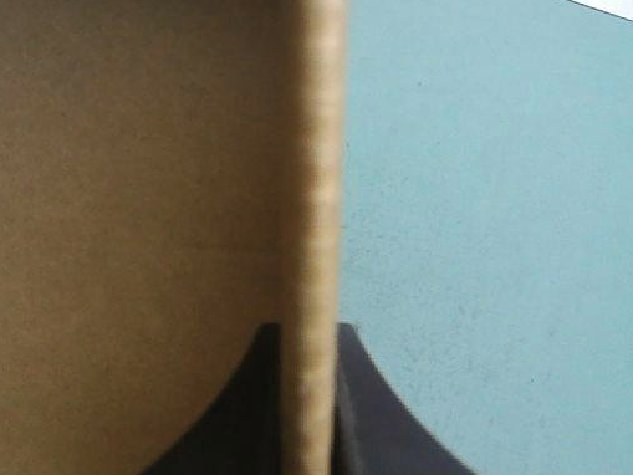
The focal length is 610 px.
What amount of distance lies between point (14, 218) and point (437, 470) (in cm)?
13.2

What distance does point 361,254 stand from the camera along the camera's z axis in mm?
460

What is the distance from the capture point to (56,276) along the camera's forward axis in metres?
0.165

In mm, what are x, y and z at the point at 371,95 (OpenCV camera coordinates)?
(45, -118, 504)

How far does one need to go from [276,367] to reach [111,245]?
80 mm

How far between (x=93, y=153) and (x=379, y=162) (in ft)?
1.148

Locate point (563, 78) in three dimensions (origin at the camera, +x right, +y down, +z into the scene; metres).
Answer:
(0.217, -0.140, 0.543)

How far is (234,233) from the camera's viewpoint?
0.159 metres

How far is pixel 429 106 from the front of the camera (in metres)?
0.511

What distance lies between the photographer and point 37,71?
15.2 cm

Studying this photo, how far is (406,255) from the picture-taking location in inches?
18.38

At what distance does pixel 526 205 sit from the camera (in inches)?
19.60

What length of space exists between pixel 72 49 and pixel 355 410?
11.5cm

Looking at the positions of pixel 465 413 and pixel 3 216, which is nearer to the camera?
pixel 3 216

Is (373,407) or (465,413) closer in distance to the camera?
(373,407)

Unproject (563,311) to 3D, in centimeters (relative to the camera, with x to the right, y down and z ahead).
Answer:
(18.6, 5.5, 47.5)

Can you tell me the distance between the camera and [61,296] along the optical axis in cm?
16.6

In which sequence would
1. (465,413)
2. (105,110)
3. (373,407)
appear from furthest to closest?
(465,413) > (105,110) > (373,407)

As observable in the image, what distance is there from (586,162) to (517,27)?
137 millimetres

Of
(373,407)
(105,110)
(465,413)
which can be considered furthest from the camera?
(465,413)

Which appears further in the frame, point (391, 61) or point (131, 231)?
point (391, 61)

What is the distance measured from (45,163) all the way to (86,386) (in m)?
0.062

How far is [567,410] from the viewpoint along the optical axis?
452mm
